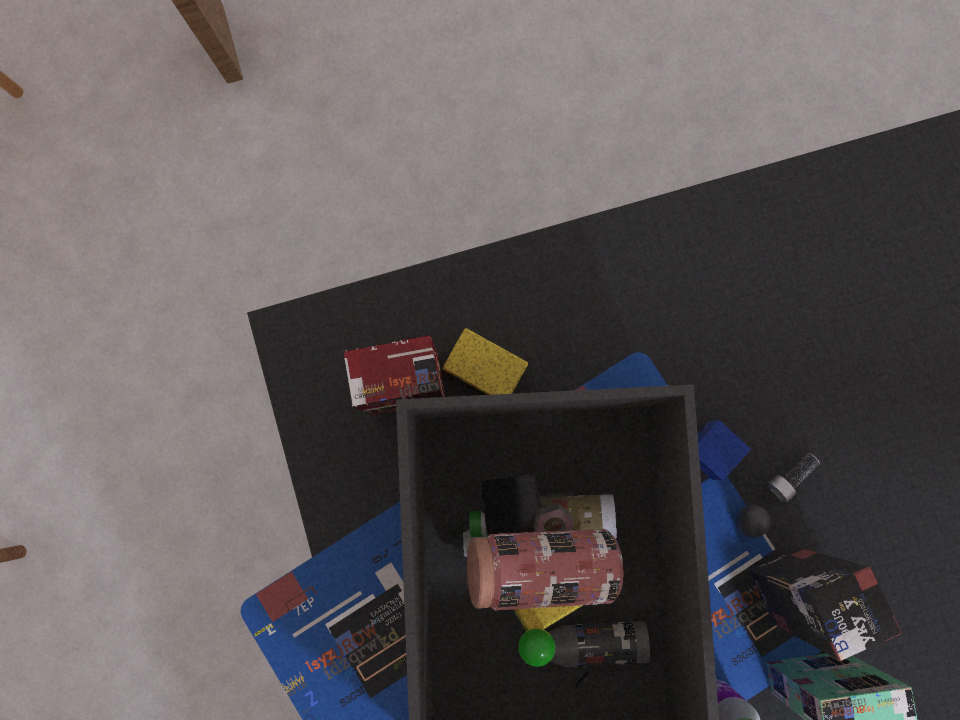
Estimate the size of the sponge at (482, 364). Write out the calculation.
Actual size ≈ 8.9 cm
Endpoints: (453, 348), (516, 384)
Apparent size = √((516 − 453)² + (384 − 348)²) = 73 px
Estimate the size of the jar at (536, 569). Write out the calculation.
Actual size ≈ 15.7 cm
Endpoints: (467, 574), (622, 564)
Apparent size = √((622 − 467)² + (574 − 564)²) = 155 px
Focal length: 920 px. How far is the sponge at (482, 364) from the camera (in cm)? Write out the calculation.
Distance = focal length × actual size ÷ apparent size = 920 × 8.9 ÷ 73 = 112.2 cm
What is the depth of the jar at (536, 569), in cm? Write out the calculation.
Distance = focal length × actual size ÷ apparent size = 920 × 15.7 ÷ 155 = 93.2 cm
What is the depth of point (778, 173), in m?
1.173
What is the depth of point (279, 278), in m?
2.020
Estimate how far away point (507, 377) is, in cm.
111.9
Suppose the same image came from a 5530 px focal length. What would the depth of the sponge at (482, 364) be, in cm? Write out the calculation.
Distance = focal length × actual size ÷ apparent size = 5530 × 8.9 ÷ 73 = 674.2 cm
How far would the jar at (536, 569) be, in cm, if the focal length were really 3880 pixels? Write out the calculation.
Distance = focal length × actual size ÷ apparent size = 3880 × 15.7 ÷ 155 = 393.0 cm
